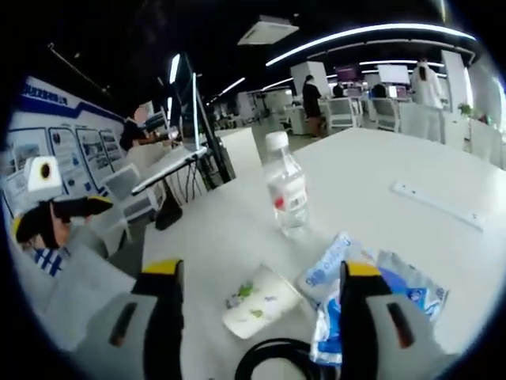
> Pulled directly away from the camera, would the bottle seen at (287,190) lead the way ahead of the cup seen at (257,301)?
yes
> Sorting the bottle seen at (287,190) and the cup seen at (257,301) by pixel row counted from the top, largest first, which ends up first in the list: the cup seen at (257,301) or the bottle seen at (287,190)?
the cup
